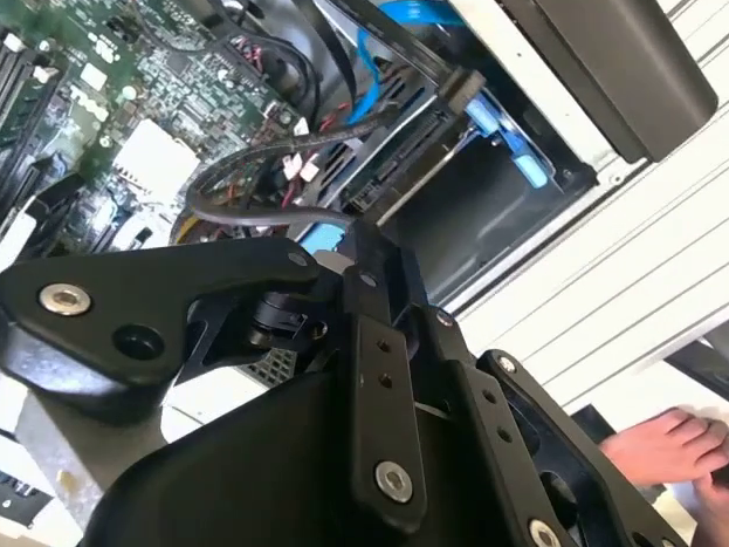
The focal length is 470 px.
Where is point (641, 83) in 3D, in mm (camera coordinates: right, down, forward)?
(95, -65, 158)

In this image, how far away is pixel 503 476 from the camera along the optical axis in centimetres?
7.5

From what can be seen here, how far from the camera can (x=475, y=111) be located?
0.563 feet

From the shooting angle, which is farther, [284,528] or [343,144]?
[343,144]

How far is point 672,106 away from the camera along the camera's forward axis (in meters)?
0.16

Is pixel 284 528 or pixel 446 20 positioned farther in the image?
pixel 446 20

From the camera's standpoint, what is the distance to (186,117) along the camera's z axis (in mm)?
313

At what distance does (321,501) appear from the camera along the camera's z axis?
2.63 inches

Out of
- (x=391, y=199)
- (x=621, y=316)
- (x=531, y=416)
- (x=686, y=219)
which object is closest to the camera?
(x=531, y=416)

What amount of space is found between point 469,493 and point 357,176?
0.482 ft

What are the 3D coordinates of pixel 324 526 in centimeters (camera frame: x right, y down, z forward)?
(-0.6, 3.5, 6.4)

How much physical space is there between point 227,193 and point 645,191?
0.30m

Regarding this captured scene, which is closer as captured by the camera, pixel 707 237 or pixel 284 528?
pixel 284 528

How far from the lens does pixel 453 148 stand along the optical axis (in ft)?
0.62

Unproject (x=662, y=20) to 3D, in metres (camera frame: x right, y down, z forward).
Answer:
(0.100, -0.085, 0.154)

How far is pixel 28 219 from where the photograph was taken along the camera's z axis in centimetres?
28.0

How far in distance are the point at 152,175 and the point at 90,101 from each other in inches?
2.37

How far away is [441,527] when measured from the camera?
71 millimetres

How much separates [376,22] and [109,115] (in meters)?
0.25

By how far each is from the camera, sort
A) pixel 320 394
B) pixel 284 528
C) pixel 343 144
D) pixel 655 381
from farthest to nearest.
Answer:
pixel 655 381, pixel 343 144, pixel 320 394, pixel 284 528

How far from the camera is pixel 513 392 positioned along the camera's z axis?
11.0 cm

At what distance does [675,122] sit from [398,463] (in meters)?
0.16

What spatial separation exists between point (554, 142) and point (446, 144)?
0.04 meters
